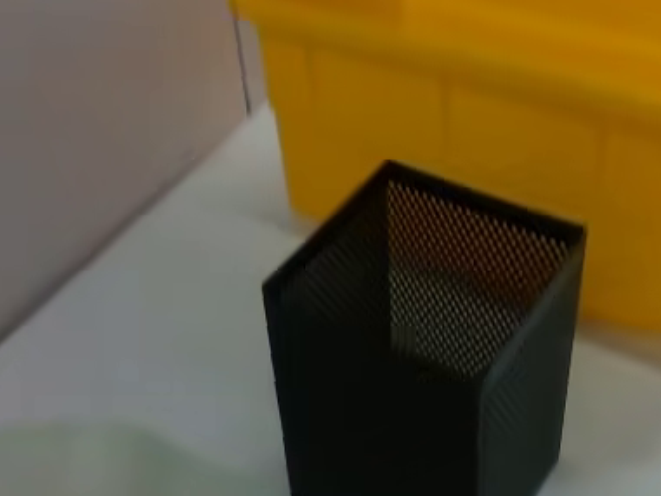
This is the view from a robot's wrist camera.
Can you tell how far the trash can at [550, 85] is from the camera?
That's 14.3 in.

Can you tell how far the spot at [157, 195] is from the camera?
That's 20.3 in.

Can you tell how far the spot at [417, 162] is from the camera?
That's 16.6 in.

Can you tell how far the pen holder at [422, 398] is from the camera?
That's 11.3 in.

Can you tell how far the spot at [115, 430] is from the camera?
That's 13.6 in.

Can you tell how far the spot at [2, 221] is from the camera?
That's 17.1 in.

